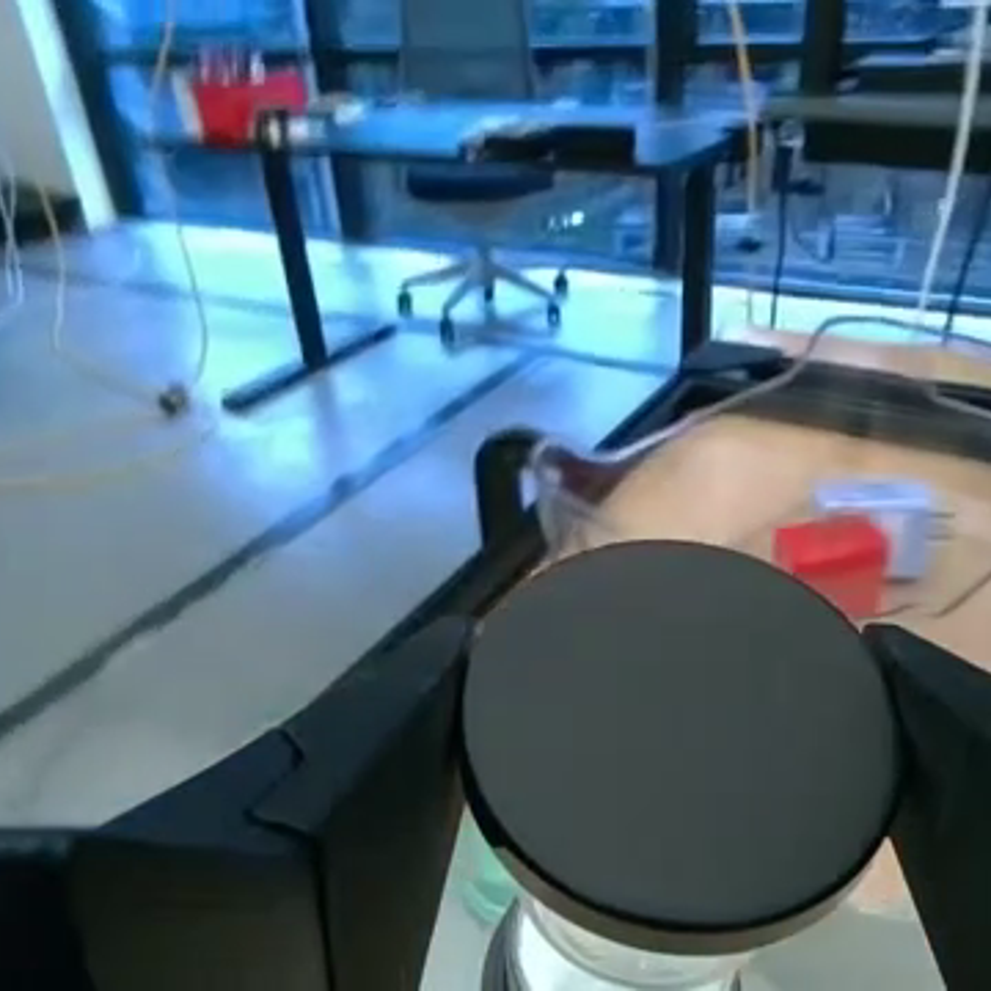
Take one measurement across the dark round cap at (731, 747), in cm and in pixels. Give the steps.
True size ≈ 4.4 cm
Edge pixels: (466, 747), (896, 747)
Size in pixels = 896 − 466 = 430 px
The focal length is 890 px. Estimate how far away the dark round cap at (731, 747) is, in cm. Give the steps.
Distance from the camera = focal length × true size / size in pixels = 890 × 4.4 / 430 = 9.1 cm
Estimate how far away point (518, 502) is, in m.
0.533
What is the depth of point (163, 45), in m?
3.883
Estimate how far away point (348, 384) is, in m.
2.793
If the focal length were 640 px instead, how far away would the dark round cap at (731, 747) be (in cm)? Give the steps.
Distance from the camera = focal length × true size / size in pixels = 640 × 4.4 / 430 = 6.5 cm
